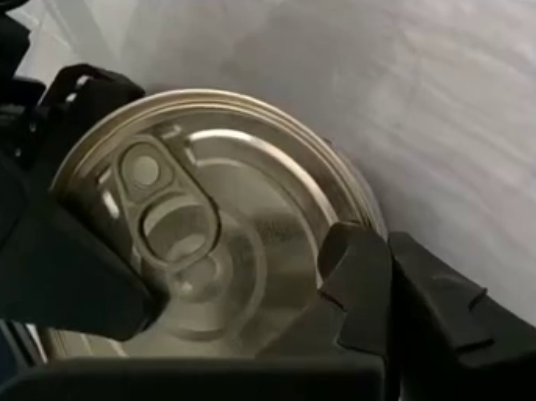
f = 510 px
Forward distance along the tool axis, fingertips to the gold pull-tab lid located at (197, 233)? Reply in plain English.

The forward distance from the fingertips along the gripper's axis to the gold pull-tab lid located at (197, 233) is 1.7 centimeters.

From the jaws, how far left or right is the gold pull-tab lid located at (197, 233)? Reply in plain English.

For the fingers to line up with the gold pull-tab lid located at (197, 233), the hand should shift 4.5 centimeters to the left.

